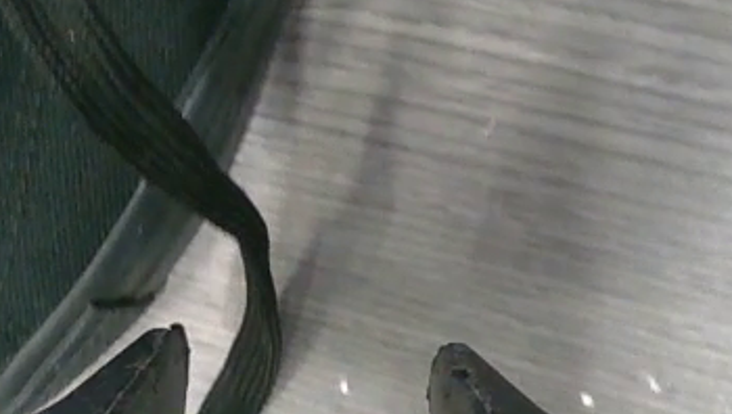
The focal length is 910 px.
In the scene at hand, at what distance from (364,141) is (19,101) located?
2.35 inches

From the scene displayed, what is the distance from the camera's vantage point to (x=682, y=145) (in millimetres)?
151

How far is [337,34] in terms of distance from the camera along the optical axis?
16.2 centimetres

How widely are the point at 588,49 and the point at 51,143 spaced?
0.289 ft

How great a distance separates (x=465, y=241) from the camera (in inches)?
6.40

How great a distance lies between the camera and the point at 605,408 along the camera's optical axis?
16.1 centimetres

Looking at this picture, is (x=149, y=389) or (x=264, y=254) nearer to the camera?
(x=149, y=389)

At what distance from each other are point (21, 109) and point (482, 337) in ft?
0.288

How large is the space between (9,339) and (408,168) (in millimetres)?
76

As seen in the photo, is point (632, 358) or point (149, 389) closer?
point (149, 389)

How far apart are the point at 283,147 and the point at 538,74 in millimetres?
47

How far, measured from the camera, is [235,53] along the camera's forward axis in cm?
14.6

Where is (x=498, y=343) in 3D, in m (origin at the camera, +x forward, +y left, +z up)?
(0.164, -0.024, -0.025)

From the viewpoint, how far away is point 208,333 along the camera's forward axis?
0.585ft

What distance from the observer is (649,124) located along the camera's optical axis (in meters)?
0.152

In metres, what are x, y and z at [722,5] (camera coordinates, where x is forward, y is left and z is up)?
(0.147, -0.056, 0.031)

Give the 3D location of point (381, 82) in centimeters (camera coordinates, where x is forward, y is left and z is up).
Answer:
(16.2, -0.3, 2.2)

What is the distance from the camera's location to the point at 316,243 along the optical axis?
6.67 inches

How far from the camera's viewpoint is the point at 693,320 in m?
0.155

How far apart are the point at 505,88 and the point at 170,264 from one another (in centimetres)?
7.1
